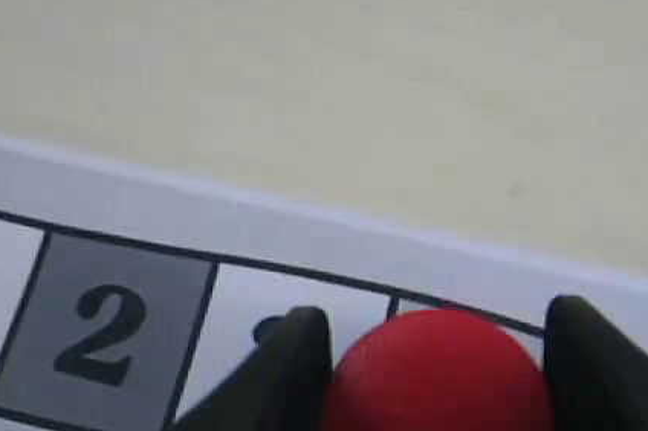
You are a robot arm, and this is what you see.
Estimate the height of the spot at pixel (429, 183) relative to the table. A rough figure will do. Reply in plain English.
Its height is 0.00 meters.

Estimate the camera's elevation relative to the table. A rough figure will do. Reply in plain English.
The camera is at 0.18 meters.

